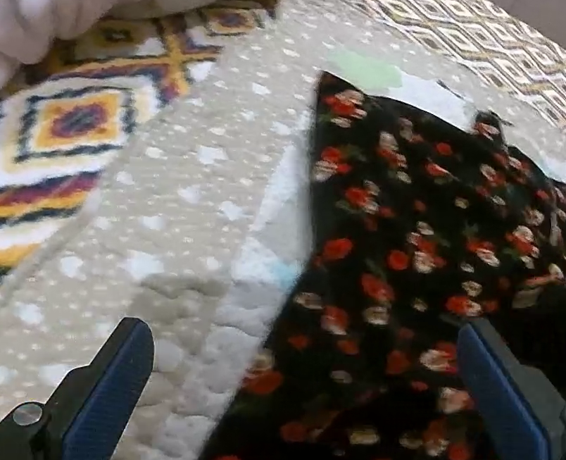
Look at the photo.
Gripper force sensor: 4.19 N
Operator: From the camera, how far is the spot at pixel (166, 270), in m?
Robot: 0.212 m
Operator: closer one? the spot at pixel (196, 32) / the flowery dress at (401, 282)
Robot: the flowery dress at (401, 282)
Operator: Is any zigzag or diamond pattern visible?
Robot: Yes, there are diamond-like patterns near the top of the view.
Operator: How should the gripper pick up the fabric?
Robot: Pinch a raised fold gently and lift slowly so the cloth doesn't snag or tear.
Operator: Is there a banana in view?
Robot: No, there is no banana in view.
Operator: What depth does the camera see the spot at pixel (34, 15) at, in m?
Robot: 0.219 m
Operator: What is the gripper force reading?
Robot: 4.19 N
